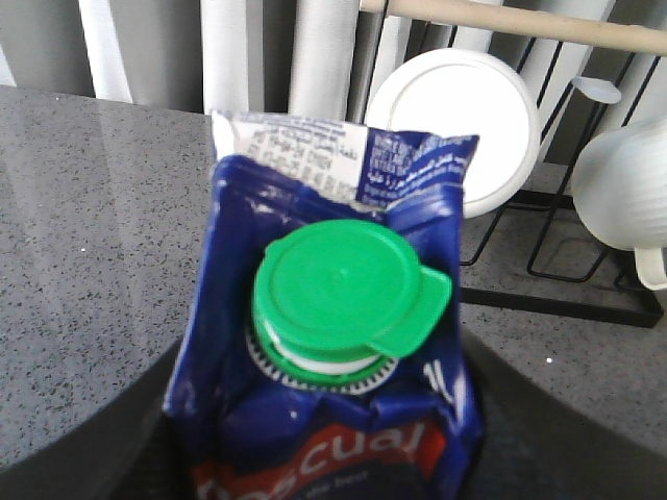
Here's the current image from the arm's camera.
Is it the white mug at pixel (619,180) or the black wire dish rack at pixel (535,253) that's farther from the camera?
I'd go with the black wire dish rack.
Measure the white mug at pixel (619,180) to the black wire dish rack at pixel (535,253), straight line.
About 7.7 cm, straight-line.
